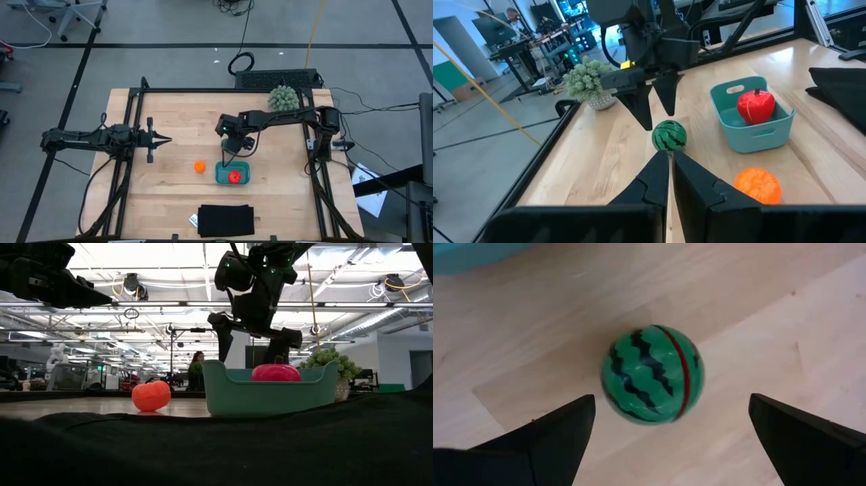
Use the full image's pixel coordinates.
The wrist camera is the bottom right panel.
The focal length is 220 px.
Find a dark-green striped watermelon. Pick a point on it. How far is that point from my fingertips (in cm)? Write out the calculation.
Where the fingertips would meet: at (671, 402), depth ≈ 10.9 cm
Dark-green striped watermelon: at (653, 375), depth ≈ 10.7 cm
Forward = object depth - fingertip depth = 10.7 - 10.9 = -0.2 cm
Right of the fingertips ≈ -0.9 cm
Down from the fingertips ≈ -1.4 cm
Total distance = √(forward² + right² + down²) = √((-0.2)² + (-0.9)² + (-1.4)²) = 1.7 cm
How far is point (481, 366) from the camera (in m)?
0.132
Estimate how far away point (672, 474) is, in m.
0.197
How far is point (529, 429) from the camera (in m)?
0.068
